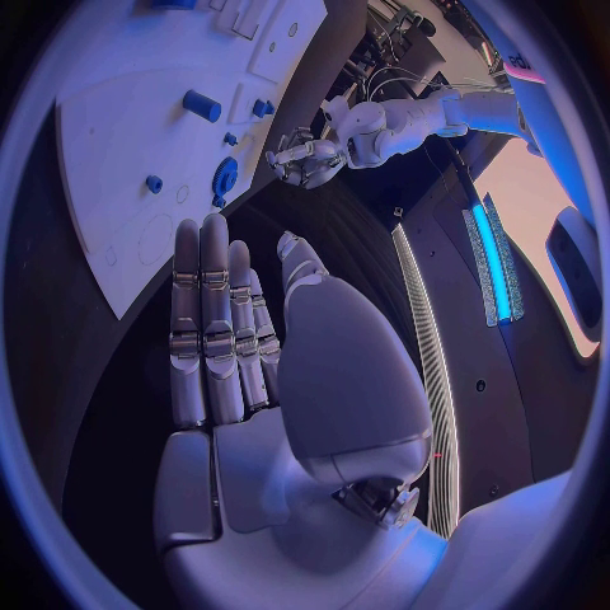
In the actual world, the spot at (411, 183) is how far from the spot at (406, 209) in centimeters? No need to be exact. 42 cm
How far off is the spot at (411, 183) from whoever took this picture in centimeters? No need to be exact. 249 cm
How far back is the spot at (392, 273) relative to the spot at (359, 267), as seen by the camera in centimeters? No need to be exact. 59 cm
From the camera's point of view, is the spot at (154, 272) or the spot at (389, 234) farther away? The spot at (389, 234)
